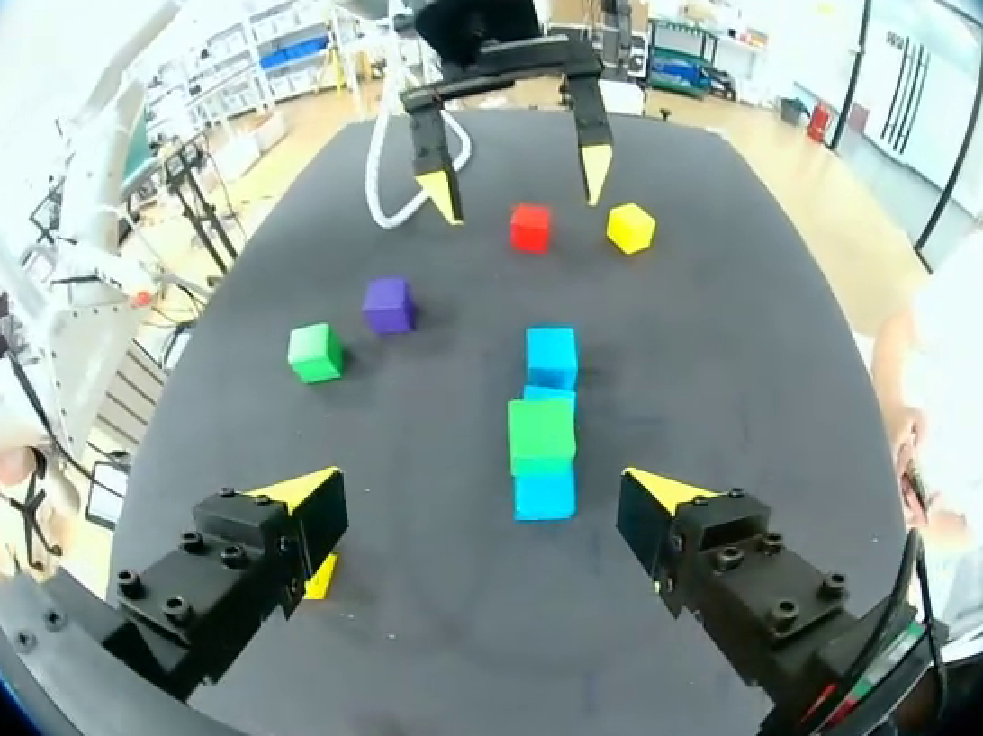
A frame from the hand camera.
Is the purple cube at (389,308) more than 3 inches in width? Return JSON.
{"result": false}
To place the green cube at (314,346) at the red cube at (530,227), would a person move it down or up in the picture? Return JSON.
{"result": "up"}
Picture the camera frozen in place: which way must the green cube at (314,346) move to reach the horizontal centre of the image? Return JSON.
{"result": "right"}
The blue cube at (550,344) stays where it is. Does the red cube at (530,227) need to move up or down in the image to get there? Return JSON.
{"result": "down"}
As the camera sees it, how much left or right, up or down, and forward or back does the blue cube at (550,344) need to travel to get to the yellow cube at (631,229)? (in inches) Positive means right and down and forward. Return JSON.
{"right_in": 3.3, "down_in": -3.9, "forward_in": 2.9}
